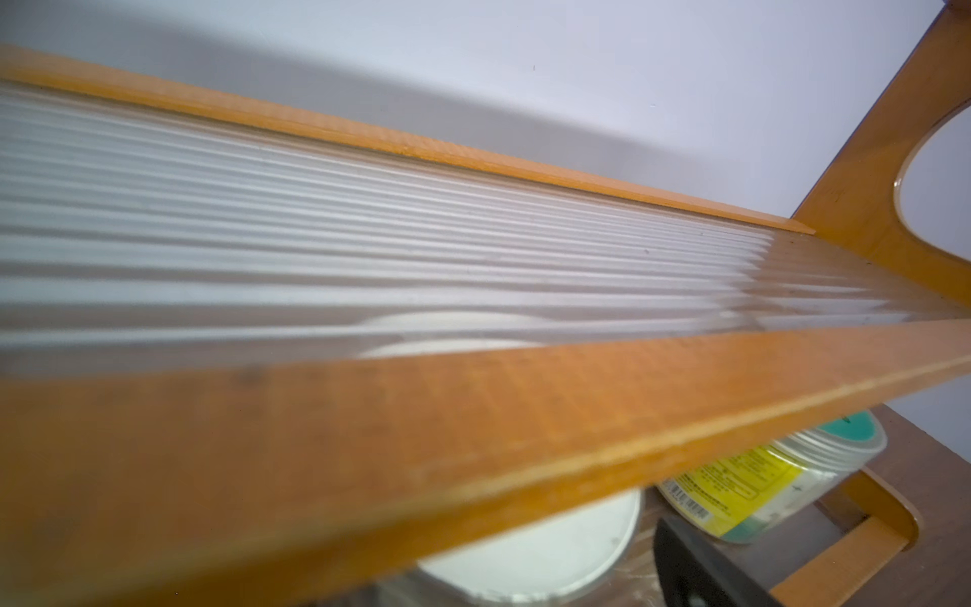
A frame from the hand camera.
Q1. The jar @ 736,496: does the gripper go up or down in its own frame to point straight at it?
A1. down

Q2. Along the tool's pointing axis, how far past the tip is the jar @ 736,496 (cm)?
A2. roughly 6.3 centimetres

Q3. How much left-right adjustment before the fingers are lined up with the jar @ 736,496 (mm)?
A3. right 136 millimetres

